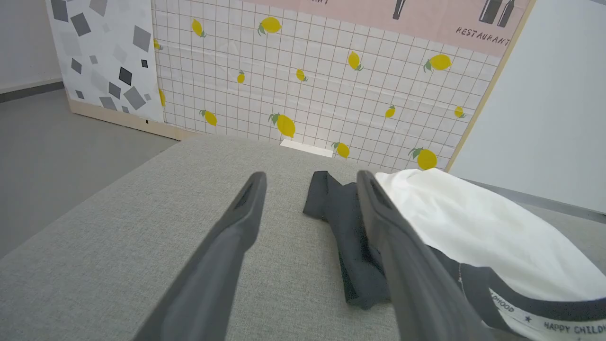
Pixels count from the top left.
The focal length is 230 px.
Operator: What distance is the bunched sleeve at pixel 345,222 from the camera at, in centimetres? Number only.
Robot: 25.3
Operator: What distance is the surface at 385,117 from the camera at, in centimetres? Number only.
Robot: 87.2
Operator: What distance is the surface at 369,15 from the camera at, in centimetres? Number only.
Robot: 73.4
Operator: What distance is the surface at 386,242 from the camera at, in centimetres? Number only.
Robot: 7.4
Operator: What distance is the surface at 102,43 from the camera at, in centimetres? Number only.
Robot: 92.3
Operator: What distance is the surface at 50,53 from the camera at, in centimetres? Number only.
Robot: 124.3
